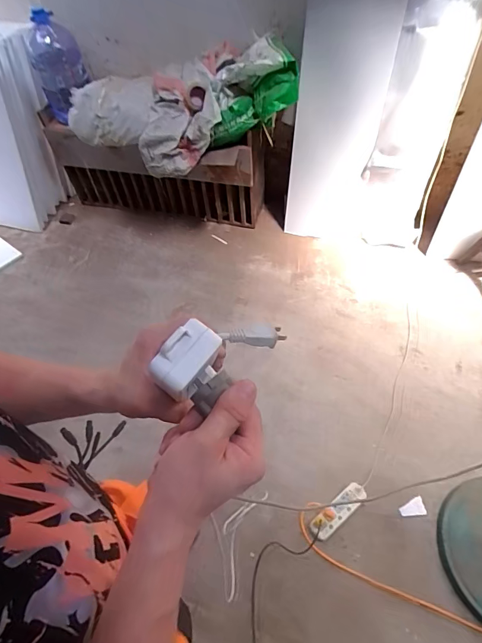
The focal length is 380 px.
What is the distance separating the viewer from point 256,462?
28.9 centimetres

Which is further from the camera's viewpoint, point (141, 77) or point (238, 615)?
point (141, 77)

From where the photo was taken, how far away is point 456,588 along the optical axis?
113.0 cm

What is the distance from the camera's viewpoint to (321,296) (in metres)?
1.782

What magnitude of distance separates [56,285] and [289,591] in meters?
1.615

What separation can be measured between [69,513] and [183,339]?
7.11 inches

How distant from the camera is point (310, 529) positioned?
1207 mm

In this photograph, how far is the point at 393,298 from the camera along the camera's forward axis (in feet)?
6.703

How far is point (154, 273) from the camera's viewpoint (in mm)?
1910

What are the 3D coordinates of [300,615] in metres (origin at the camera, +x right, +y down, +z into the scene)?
(0.171, 0.852, 1.106)

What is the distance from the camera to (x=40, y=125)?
1810 mm

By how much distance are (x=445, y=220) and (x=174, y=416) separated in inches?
76.32

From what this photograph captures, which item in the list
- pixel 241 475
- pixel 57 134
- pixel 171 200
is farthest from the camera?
pixel 171 200

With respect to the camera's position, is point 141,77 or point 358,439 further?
point 141,77

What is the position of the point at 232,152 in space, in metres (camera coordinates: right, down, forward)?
(-0.034, -0.725, 1.638)

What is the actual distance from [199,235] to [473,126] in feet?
4.314

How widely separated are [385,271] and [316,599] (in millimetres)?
1480

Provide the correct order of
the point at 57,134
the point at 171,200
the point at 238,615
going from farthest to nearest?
the point at 171,200
the point at 57,134
the point at 238,615

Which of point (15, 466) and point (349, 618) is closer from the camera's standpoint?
point (15, 466)

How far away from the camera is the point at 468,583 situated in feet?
3.695

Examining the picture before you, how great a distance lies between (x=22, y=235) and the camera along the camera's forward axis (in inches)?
80.07

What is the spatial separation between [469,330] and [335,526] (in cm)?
102.1

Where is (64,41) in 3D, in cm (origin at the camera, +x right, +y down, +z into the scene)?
(-72.5, -115.1, 157.3)
